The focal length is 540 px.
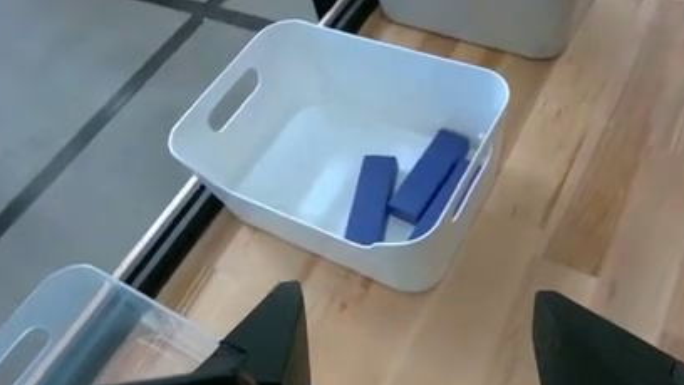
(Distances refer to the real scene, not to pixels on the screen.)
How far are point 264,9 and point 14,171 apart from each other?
39.34 inches

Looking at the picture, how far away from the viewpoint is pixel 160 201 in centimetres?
164.9

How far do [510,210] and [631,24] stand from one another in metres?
0.22

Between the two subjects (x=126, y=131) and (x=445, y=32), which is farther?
(x=126, y=131)

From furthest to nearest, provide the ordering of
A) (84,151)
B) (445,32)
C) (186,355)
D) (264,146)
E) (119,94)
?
1. (119,94)
2. (84,151)
3. (445,32)
4. (264,146)
5. (186,355)

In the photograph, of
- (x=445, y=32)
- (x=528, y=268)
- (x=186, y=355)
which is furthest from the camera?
(x=445, y=32)

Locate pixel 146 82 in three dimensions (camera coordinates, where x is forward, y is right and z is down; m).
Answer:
(2.008, -0.663, -0.376)

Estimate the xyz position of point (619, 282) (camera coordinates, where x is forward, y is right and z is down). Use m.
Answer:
(0.321, 0.176, 0.057)

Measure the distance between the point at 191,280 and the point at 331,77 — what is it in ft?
0.61

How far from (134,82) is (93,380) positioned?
1.81m

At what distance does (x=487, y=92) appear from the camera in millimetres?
349

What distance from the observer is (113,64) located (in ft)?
6.94

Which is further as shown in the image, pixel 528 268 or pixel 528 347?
pixel 528 268

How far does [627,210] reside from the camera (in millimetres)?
348

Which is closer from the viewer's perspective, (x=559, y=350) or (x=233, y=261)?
(x=559, y=350)

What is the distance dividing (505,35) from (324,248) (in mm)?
237

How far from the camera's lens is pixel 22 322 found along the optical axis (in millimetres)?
322

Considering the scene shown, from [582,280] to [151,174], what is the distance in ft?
5.17

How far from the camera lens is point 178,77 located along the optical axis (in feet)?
6.50

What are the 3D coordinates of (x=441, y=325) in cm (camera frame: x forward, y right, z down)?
(33.6, 6.4, 8.5)

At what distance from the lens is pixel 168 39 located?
2.14m

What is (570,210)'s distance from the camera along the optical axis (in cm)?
35.9

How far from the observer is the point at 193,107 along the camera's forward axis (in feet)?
1.24
